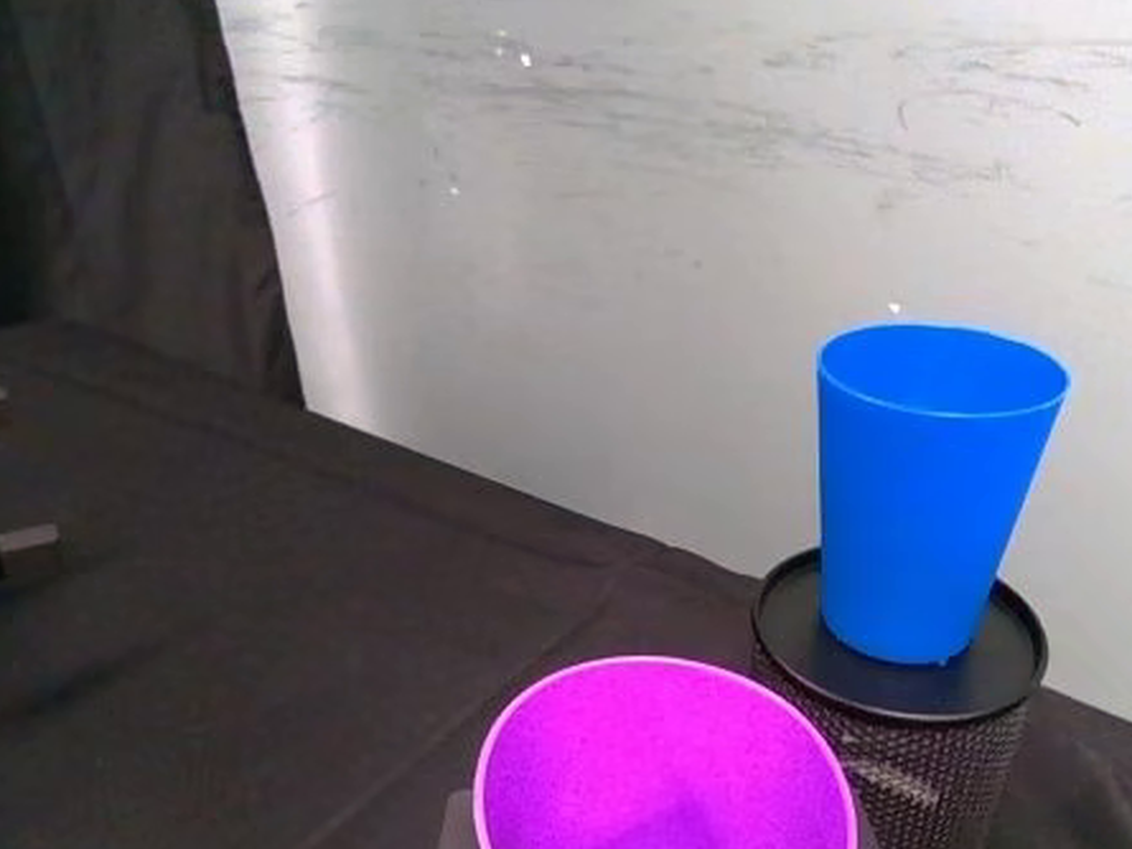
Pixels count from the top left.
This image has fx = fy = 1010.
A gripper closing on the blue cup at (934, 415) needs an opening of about 5.2 centimeters.
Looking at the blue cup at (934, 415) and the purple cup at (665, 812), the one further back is the blue cup.
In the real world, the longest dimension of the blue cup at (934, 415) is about 9.6 centimeters.
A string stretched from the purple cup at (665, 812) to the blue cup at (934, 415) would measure 12.3 centimeters.
